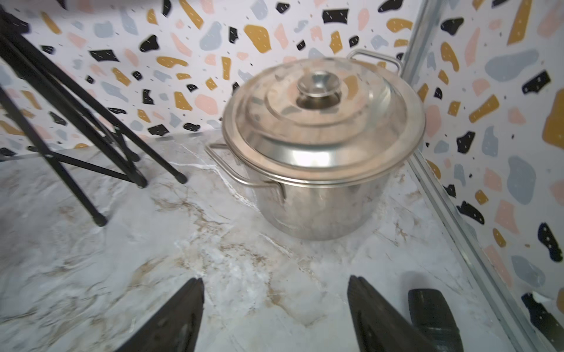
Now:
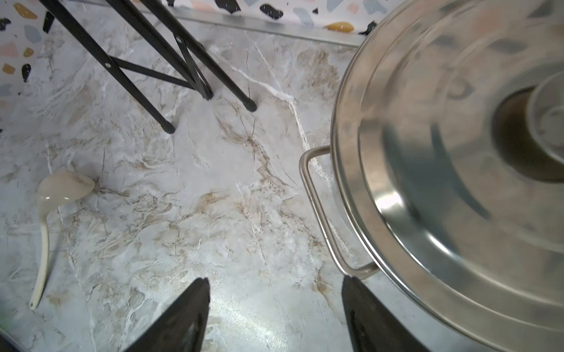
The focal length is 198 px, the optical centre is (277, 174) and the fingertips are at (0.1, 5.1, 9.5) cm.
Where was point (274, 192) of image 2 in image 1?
[212, 233]
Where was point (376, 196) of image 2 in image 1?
[251, 144]
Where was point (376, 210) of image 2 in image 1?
[254, 151]
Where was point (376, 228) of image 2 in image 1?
[259, 159]
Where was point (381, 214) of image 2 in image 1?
[258, 152]
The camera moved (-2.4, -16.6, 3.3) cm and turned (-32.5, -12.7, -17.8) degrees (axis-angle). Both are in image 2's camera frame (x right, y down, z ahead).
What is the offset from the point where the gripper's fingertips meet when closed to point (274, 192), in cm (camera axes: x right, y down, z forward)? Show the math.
Same point in image 1: (212, 233)
Lens distortion: small
Corrected for the turn = (212, 233) rotated by (32.5, 12.7, 17.8) degrees = (261, 103)
Disparity in y = 103 - 192 = -89 px
Pixels from centre = 103 - 174 = -71 px
Depth = (focal length · move down - pixels from centre · move ahead) / disparity = (198 · (-16.6) - (-71) · 3.3) / (-89) = (-3286.8 - (-234.3)) / (-89) = -3052.5 / (-89) = 34.3 cm
Right of the camera ≈ -0.5 cm
Down from the camera ≈ 2.9 cm
From the fingertips = (right, down, depth) - fingertips = (-0.5, 2.9, 34.3) - (0.1, 5.1, 9.5) = (-0.6, -2.2, 24.8) cm
Would closing now pinch that exact spot? no
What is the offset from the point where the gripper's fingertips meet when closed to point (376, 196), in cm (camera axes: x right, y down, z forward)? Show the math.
Same point in image 1: (251, 144)
Lens distortion: small
Corrected for the turn = (251, 144) rotated by (32.5, 12.7, 17.8) degrees = (330, 1)
Disparity in y = 1 - 196 = -195 px
Pixels from centre = 1 - 174 = -173 px
Depth = (focal length · move down - pixels from centre · move ahead) / disparity = (198 · (-16.6) - (-173) · 3.3) / (-195) = (-3286.8 - (-570.9)) / (-195) = -2715.9 / (-195) = 13.9 cm
Right of the camera = (x - centre x) · depth / focal length = (376 - 277) · 13.9 / 198 = 7.0 cm
Down from the camera = (y - centre y) · depth / focal length = (196 - 174) · 13.9 / 198 = 1.5 cm
From the fingertips = (right, down, depth) - fingertips = (7.0, 1.5, 13.9) - (0.1, 5.1, 9.5) = (6.9, -3.6, 4.4) cm
Would closing now pinch that exact spot? no
